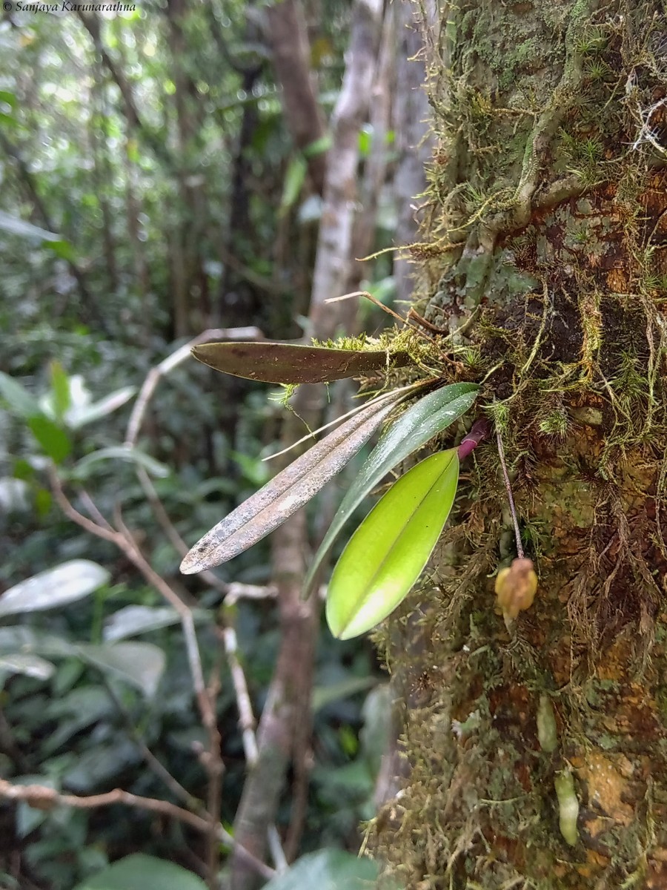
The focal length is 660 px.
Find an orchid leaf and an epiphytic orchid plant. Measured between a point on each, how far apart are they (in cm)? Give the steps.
Orchid leaf: at (289, 489), depth ≈ 16.9 cm
Epiphytic orchid plant: at (391, 516), depth ≈ 17.3 cm
Difference across the image ≈ 2.7 cm
Depth difference = 17.3 - 16.9 = 0.4 cm
Total distance = √(difference across the image² + depth difference²) = √(2.7² + 0.4²) = 2.7 cm
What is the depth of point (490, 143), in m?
0.185
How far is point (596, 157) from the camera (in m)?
0.167
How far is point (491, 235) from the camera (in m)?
0.183
